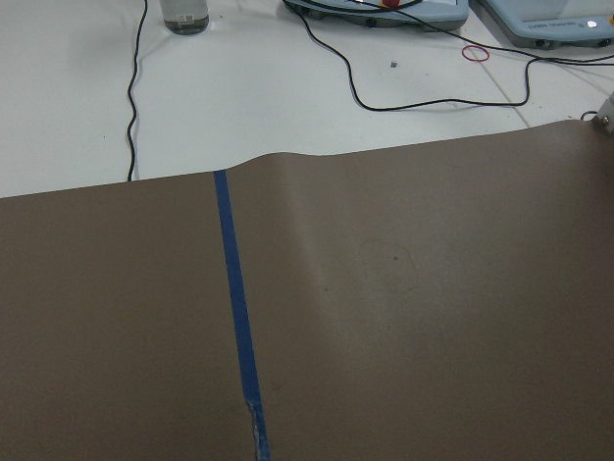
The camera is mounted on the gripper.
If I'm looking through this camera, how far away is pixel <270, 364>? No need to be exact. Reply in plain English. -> Looking through the camera, pixel <270, 364> is about 0.29 meters away.
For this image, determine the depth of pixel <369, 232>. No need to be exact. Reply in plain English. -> From where the picture was taken, pixel <369, 232> is about 0.36 meters away.
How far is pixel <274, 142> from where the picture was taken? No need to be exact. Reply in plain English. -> From the viewpoint of this photo, pixel <274, 142> is 0.57 meters away.
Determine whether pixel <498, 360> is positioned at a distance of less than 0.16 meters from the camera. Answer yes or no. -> no
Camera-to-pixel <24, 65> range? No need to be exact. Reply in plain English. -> Looking through the camera, pixel <24, 65> is about 0.64 meters away.
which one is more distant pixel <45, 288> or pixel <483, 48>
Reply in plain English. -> From the camera's viewpoint, the farther of pixel <45, 288> and pixel <483, 48> is pixel <483, 48>.
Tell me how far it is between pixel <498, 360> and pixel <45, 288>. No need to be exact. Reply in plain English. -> The direct distance between pixel <498, 360> and pixel <45, 288> works out to 0.31 meters.
